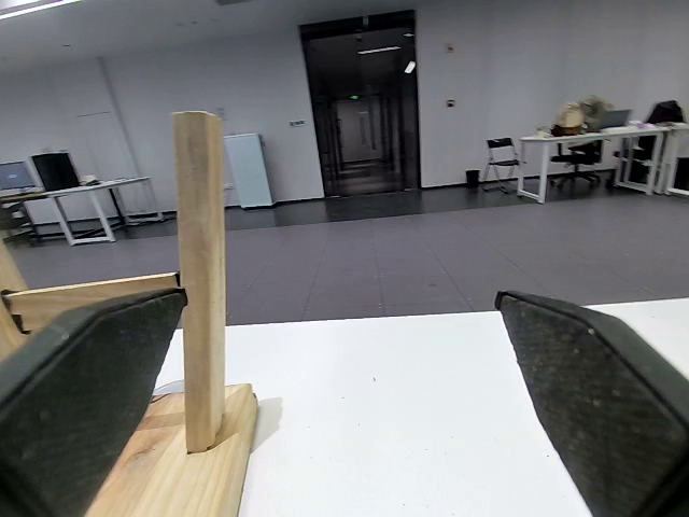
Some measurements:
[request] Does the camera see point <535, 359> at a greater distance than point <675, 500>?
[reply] yes
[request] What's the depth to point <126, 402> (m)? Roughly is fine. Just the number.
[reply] 0.07
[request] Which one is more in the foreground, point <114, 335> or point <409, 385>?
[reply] point <114, 335>
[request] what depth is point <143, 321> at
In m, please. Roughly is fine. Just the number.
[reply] 0.08
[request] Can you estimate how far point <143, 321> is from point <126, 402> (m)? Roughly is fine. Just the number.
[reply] 0.02
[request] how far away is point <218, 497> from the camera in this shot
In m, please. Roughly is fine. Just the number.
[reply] 0.20
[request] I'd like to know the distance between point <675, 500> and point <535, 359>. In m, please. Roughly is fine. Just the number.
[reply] 0.04
